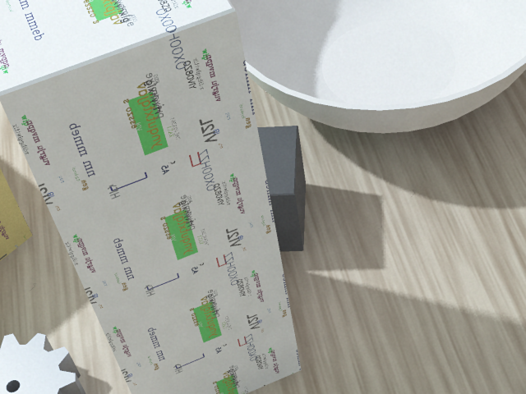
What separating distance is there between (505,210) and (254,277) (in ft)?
0.513

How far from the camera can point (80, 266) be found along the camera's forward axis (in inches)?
12.91

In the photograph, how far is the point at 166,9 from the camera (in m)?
0.282

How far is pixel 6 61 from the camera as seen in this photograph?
276 mm

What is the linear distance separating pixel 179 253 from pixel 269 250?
36 millimetres

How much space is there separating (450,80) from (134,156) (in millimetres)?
264

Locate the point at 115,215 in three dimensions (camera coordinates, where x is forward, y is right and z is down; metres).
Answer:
(0.317, -0.047, 0.006)

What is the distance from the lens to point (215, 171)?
32.1cm

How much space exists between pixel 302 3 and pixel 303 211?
140 mm

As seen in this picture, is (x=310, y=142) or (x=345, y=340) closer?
(x=345, y=340)

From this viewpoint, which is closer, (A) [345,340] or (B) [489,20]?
(A) [345,340]

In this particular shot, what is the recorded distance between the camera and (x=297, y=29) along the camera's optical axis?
553 mm

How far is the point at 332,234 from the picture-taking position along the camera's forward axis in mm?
474

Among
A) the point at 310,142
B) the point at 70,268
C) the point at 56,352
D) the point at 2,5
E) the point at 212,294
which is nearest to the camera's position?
the point at 2,5

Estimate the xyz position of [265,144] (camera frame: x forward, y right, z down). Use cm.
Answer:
(45.9, 0.1, -2.4)

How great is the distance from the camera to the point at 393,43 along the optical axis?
548 mm

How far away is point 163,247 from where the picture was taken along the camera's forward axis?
0.337 m

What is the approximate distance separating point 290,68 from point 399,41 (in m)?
0.063

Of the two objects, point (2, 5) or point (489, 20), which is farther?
point (489, 20)

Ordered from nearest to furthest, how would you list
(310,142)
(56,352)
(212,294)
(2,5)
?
(2,5)
(212,294)
(56,352)
(310,142)

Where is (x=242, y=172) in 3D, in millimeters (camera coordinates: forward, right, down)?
(326, -7, -8)

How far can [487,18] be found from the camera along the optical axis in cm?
53.6

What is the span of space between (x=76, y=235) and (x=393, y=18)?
0.298 metres
